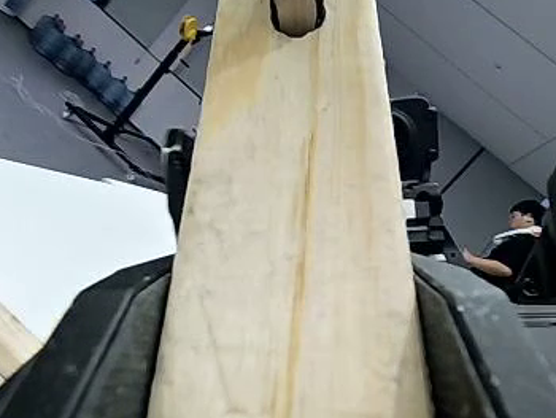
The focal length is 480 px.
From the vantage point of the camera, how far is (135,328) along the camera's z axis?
68mm

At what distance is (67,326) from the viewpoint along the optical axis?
66mm

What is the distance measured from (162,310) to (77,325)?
1.4 cm

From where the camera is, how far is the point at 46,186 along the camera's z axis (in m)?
0.733

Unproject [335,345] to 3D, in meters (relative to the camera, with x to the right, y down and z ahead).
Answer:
(0.009, 0.021, 0.071)

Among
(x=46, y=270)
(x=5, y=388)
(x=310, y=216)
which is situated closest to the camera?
(x=5, y=388)

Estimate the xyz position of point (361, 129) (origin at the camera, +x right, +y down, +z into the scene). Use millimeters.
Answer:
(16, -15, 95)

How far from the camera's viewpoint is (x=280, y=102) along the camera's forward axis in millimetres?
99

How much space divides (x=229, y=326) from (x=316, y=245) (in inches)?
0.79

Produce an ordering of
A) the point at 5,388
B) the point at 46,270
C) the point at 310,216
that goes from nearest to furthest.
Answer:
the point at 5,388, the point at 310,216, the point at 46,270

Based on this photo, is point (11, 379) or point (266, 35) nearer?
point (11, 379)

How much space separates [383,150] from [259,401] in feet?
0.169

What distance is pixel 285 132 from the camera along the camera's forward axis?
95mm

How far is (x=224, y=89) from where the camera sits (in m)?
0.103

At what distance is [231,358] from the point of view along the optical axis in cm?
7.1

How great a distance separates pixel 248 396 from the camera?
0.067 m

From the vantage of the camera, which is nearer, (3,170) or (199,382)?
(199,382)

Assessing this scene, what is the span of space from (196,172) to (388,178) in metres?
0.036

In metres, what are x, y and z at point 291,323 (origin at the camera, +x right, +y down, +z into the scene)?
(0.002, 0.018, 0.074)

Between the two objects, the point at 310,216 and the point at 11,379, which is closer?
the point at 11,379

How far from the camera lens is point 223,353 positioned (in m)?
0.071

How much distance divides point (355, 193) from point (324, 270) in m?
0.017

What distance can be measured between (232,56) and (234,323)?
2.40 inches
